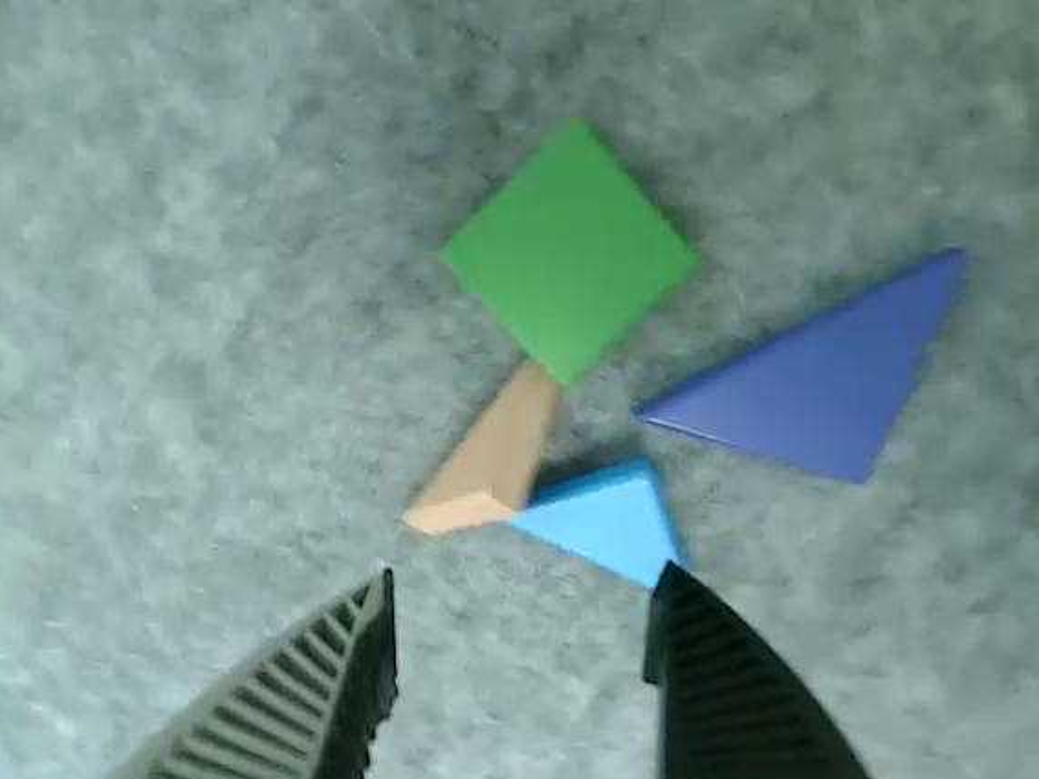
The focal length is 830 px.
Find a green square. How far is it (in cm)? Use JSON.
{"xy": [568, 252], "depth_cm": 15.9}
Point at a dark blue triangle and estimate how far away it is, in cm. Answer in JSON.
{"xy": [814, 398], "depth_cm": 16.6}
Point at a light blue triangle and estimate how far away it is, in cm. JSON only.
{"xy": [605, 514], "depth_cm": 17.8}
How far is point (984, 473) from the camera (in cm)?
17.7
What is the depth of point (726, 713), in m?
0.090
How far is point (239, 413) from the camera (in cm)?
18.5
